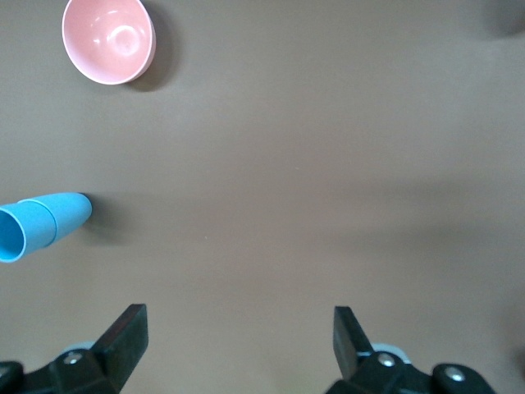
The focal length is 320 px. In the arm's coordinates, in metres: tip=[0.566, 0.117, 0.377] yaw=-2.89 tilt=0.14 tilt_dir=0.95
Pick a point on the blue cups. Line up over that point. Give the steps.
Blue cups: pixel (41, 226)
Where the gripper would land: (280, 187)
Error right in the image ≈ -0.334 m
Error up in the image ≈ -0.037 m
Image right, in the arm's axes = (cos(yaw), sin(yaw)) = (cos(-2.89), sin(-2.89)) = (-0.969, -0.249)
Image up, in the arm's axes = (-sin(yaw), cos(yaw)) = (0.249, -0.969)
Move = error right × image right + error up × image up = -0.334 × (-0.969, -0.249) + (-0.037) × (0.249, -0.969) = (0.314, 0.119) m
Goal = tip + move = (0.566, 0.117) + (0.314, 0.119) = (0.880, 0.236) m
Distance to move = √(0.314² + 0.119²) = 0.336 m
Lined up already (within 0.02 m)? 0.336 ≥ 0.02, so no
